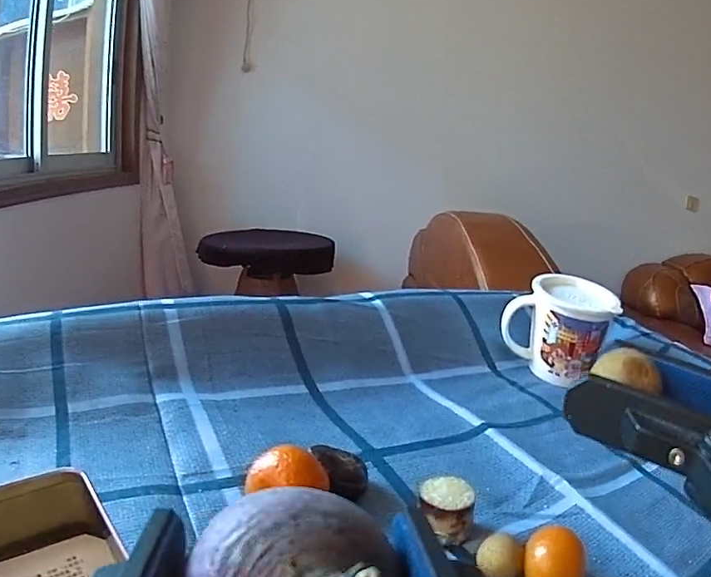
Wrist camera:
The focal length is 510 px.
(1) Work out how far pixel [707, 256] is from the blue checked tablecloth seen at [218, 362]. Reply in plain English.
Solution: Roughly 294 cm in a straight line.
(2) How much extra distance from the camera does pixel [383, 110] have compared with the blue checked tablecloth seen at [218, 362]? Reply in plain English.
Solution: Roughly 203 cm farther from the camera.
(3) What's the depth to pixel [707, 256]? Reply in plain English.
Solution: Its depth is about 241 cm.
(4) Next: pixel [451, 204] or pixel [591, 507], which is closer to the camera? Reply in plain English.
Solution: Pixel [591, 507] is closest.
